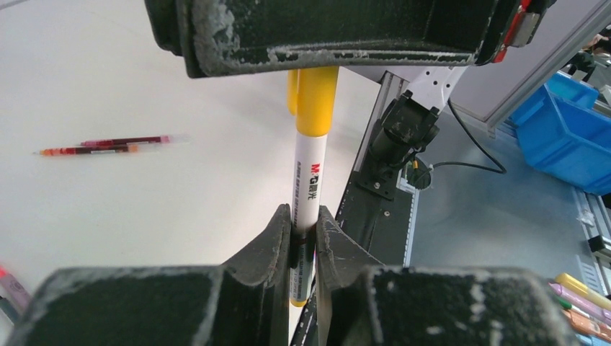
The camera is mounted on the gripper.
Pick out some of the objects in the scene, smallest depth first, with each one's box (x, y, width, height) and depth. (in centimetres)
- yellow marker: [287, 67, 52, 240], 9.2 cm
- red pen: [34, 144, 125, 12], 46.2 cm
- red pen: [80, 135, 108, 12], 49.0 cm
- purple marker: [549, 283, 62, 41], 50.3 cm
- yellow marker: [555, 273, 56, 38], 51.9 cm
- blue plastic bin: [516, 85, 95, 110], 65.6 cm
- blue plastic bin: [546, 72, 53, 37], 85.1 cm

